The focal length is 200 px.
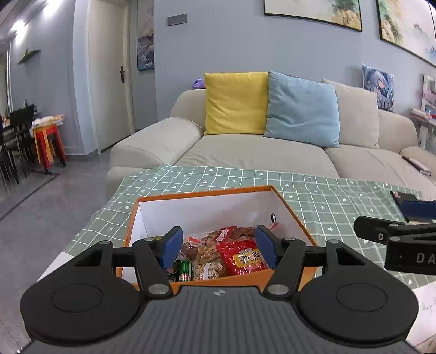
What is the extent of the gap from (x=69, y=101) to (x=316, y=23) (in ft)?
8.205

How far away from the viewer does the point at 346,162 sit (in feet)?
2.731

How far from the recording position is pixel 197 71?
4.595 ft

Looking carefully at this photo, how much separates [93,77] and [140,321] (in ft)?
8.746

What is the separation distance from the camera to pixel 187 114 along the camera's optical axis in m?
1.332

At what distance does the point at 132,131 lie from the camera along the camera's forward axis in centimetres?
284.3

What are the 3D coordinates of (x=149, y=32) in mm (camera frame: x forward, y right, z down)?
(2099, -952, -2051)

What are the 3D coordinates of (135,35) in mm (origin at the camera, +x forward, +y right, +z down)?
(2159, -1188, -2099)

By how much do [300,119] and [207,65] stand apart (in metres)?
0.830

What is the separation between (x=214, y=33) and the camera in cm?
124.2

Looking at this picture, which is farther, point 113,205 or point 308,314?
point 113,205

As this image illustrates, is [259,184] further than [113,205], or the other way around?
[259,184]

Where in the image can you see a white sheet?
[425,305]

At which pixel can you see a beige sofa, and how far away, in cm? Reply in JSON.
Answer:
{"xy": [259, 152], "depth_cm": 90.9}

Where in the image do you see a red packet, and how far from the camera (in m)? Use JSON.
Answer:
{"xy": [242, 260], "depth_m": 0.340}

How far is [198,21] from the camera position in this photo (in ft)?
3.984

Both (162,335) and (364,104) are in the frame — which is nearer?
(162,335)

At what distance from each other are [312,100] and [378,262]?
95.2cm

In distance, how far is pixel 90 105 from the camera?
1.883 meters

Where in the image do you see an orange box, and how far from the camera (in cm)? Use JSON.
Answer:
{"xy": [297, 222], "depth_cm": 33.5}

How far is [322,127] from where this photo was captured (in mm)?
1001
